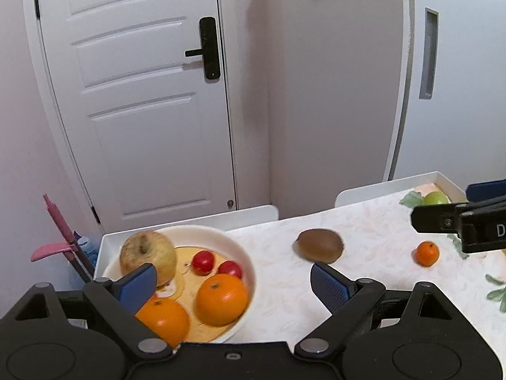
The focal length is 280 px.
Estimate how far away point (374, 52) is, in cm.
45.4
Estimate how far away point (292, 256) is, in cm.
37.8
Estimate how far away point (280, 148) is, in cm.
119.0
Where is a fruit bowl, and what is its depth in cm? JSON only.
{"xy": [189, 238], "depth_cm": 39.4}
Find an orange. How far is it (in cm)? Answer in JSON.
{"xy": [222, 298], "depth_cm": 27.4}
